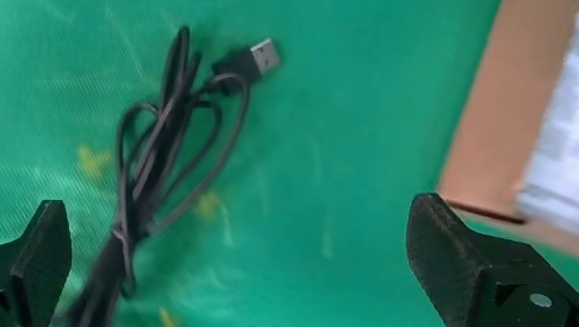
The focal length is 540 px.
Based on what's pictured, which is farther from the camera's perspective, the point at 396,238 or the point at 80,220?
the point at 396,238

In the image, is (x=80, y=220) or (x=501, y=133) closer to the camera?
(x=80, y=220)

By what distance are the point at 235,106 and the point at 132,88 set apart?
0.048m

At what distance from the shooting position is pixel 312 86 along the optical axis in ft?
0.865

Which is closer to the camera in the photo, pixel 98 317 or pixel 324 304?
pixel 98 317

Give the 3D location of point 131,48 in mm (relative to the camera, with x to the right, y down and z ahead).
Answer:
(-65, -47, 215)

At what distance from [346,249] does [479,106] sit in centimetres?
11.1

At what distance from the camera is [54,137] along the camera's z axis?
0.669 ft

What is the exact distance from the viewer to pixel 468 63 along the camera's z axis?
1.025ft

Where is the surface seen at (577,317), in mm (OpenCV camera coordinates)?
(53, 29, 108)

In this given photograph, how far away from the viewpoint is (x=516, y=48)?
0.326 metres

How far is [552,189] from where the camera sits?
35.6cm

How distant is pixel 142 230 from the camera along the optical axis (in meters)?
0.223

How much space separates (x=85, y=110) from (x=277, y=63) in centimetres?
9.0

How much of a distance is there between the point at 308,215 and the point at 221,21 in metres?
0.103

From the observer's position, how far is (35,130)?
20.0 cm

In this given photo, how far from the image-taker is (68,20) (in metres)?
0.201

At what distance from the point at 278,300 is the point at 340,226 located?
0.163ft

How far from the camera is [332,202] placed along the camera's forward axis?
280 mm

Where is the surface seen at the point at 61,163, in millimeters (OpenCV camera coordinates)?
(-92, 0, 206)

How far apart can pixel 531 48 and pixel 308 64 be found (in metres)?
0.146
